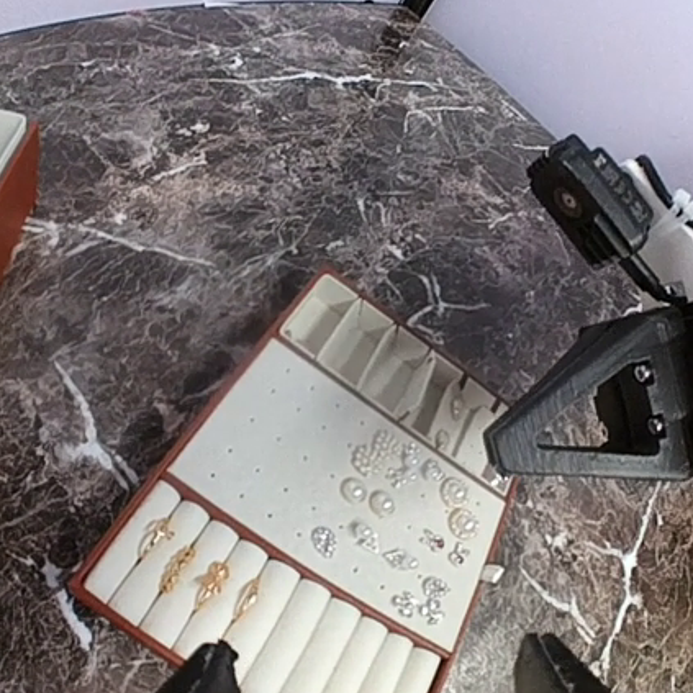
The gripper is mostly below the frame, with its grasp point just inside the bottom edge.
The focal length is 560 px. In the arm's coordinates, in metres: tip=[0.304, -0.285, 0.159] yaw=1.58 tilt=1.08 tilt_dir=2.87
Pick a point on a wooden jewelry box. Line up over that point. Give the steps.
Wooden jewelry box: at (317, 526)
Going straight down, the gripper lands at: (216, 680)
Gap right in the image ≈ 0.034 m
Gap up in the image ≈ 0.068 m
Image right, in the arm's axes = (cos(yaw), sin(yaw)) = (cos(1.58), sin(1.58)) = (-0.009, 1.000)
Image up, in the arm's axes = (-sin(yaw), cos(yaw)) = (-1.000, -0.009)
Move = gap right × image right + gap up × image up = 0.034 × (-0.009, 1.000) + 0.068 × (-1.000, -0.009) = (-0.068, 0.033) m
Target = tip + move = (0.304, -0.285) + (-0.068, 0.033) = (0.236, -0.252) m
Length of the move = √((-0.068)² + 0.033²) = 0.076 m
Lined up to begin with (within 0.02 m)? 0.076 ≥ 0.02, so no
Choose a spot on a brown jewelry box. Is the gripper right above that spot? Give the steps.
Brown jewelry box: at (159, 474)
Going straight down, the gripper lands at: (216, 680)
Gap right in the image ≈ -0.035 m
Gap up in the image ≈ 0.077 m
Image right, in the arm's axes = (cos(yaw), sin(yaw)) = (cos(1.58), sin(1.58)) = (-0.009, 1.000)
Image up, in the arm's axes = (-sin(yaw), cos(yaw)) = (-1.000, -0.009)
Move = gap right × image right + gap up × image up = -0.035 × (-0.009, 1.000) + 0.077 × (-1.000, -0.009) = (-0.077, -0.036) m
Target = tip + move = (0.304, -0.285) + (-0.077, -0.036) = (0.227, -0.321) m
Length of the move = √((-0.077)² + (-0.036)²) = 0.085 m
Lined up (within 0.02 m)? 0.085 ≥ 0.02, so no
